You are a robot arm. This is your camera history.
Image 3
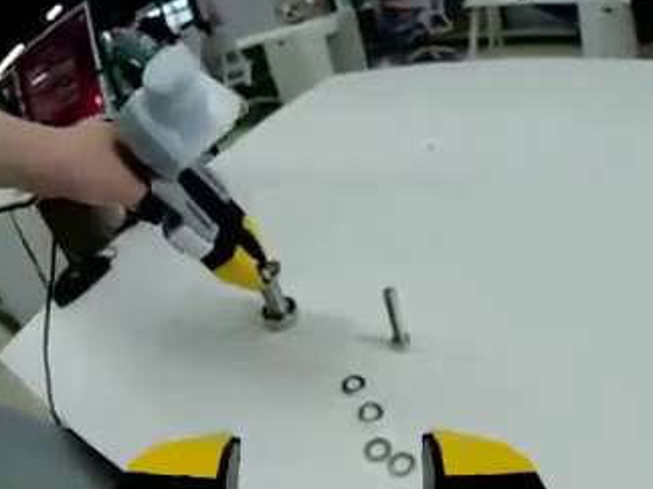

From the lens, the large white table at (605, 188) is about 17.1 inches away.
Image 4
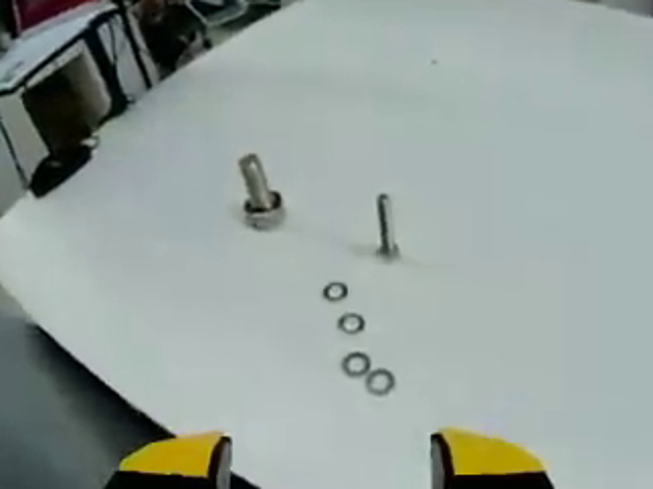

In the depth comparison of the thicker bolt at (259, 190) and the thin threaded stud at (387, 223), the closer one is the thin threaded stud.
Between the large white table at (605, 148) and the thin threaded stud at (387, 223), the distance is 11.5 inches.
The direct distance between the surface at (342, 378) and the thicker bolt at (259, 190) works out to 6.9 inches.
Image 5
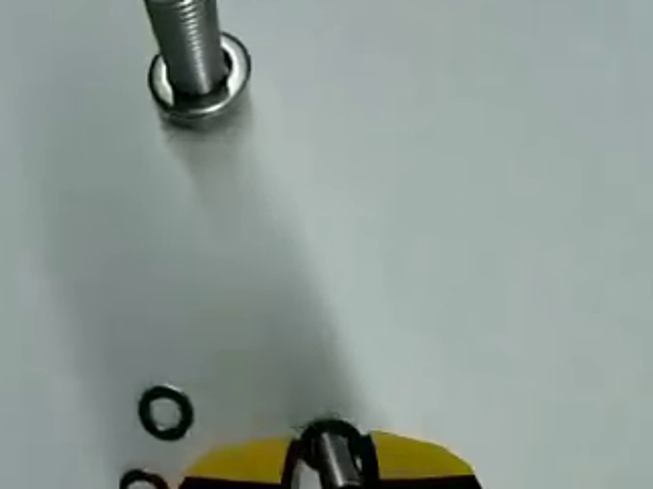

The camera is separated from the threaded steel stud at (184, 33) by 4.0 inches.
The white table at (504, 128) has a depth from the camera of 6.4 inches.
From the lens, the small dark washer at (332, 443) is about 4.6 inches away.
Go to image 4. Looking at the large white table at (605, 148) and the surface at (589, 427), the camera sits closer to the surface at (589, 427).
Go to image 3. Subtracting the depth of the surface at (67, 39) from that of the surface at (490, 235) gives -9.0 inches.
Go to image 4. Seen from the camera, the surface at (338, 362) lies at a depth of 11.0 inches.
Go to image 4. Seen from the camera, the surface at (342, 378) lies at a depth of 10.6 inches.
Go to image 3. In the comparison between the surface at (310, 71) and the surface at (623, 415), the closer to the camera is the surface at (623, 415).
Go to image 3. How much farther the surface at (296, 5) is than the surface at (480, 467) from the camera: 168.6 inches.
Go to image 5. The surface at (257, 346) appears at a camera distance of 5.3 inches.
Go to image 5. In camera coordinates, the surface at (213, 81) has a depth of 5.1 inches.
